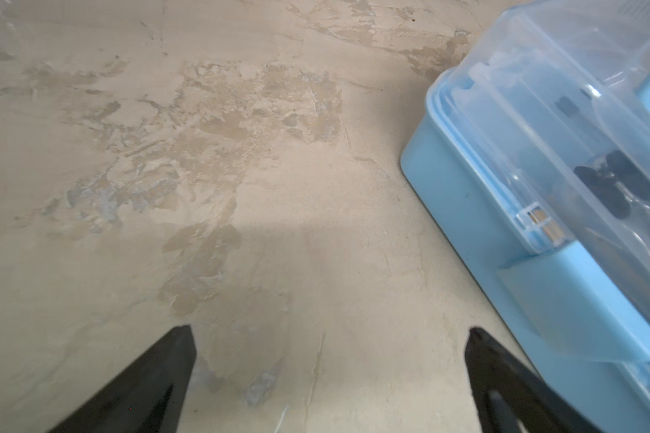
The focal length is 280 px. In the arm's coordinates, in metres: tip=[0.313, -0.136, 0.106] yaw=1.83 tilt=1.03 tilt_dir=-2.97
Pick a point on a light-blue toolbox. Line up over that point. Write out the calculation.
Light-blue toolbox: pixel (574, 155)
Going straight down, the gripper lands at: (305, 357)
Error right in the picture ≈ 0.115 m
Error up in the picture ≈ 0.072 m
Picture right, in the arm's axes = (cos(yaw), sin(yaw)) = (cos(1.83), sin(1.83)) = (-0.256, 0.967)
Picture up, in the arm's axes = (-sin(yaw), cos(yaw)) = (-0.967, -0.256)
Move = error right · picture right + error up · picture up = 0.115 · (-0.256, 0.967) + 0.072 · (-0.967, -0.256) = (-0.099, 0.093) m
Target = tip + move = (0.313, -0.136) + (-0.099, 0.093) = (0.214, -0.043) m
Distance to move = √((-0.099)² + 0.093²) = 0.136 m
Lined up before the move (within 0.02 m)? 0.136 ≥ 0.02, so no
